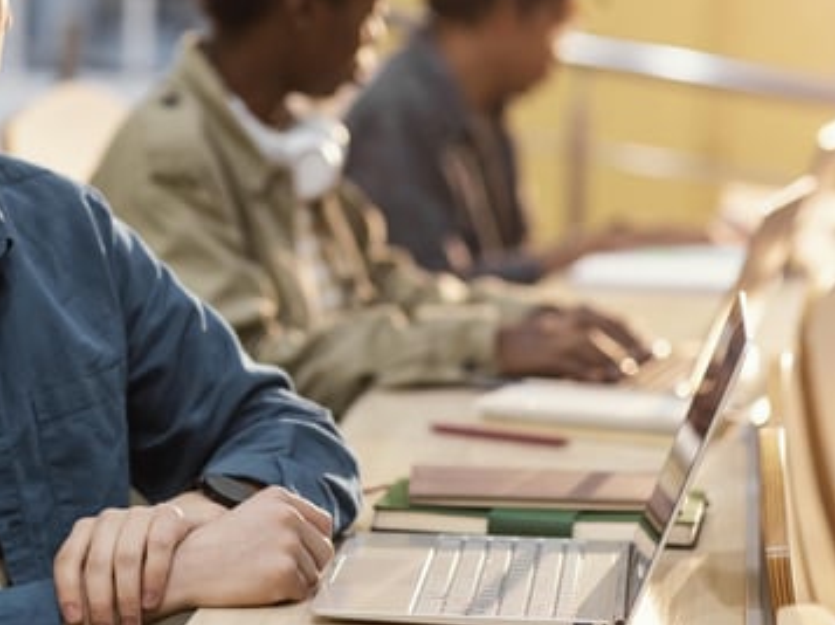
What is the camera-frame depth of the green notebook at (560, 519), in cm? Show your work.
Opposite edges: (373, 507), (703, 522)
Physical size across the line of sight ≈ 28.0 cm
Apparent size = √((703 − 373)² + (522 − 507)²) = 330 px
Focal length ≈ 2300 px
Depth = focal length × physical size ÷ apparent size = 2300 × 28.0 ÷ 330 = 195.2 cm
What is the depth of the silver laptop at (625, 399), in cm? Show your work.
Opposite edges: (478, 413), (817, 182)
Physical size across the line of sight ≈ 44.3 cm
Apparent size = √((817 − 478)² + (413 − 182)²) = 410 px
Depth = focal length × physical size ÷ apparent size = 2300 × 44.3 ÷ 410 = 248.5 cm
